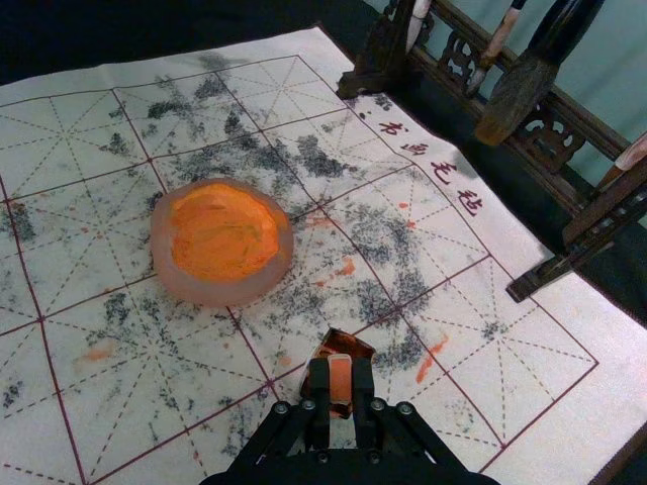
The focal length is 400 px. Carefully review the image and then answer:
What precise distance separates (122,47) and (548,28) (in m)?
0.375

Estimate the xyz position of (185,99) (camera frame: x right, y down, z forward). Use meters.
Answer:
(-0.124, -0.132, 0.364)

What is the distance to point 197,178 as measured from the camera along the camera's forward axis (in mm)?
312

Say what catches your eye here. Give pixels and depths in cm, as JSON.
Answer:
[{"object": "small dark box", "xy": [359, 345], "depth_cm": 20.2}, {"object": "block", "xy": [342, 378], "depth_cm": 15.2}]

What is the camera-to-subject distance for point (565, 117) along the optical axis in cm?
26.5

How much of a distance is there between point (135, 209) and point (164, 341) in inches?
4.15

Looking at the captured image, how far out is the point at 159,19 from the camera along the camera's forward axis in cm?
43.4

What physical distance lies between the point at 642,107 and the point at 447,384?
0.292 meters

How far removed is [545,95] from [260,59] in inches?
11.08

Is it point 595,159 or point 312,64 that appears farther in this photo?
point 312,64

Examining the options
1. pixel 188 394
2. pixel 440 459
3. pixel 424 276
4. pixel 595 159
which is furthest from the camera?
pixel 595 159

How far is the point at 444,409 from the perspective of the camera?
0.235 m

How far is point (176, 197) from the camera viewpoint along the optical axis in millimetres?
280

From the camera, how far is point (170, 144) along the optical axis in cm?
32.7

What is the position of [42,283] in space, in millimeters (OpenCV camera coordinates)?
(-171, 25, 243)

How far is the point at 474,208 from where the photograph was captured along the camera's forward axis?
0.331m

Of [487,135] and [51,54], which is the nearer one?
[487,135]

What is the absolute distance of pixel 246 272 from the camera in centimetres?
25.3
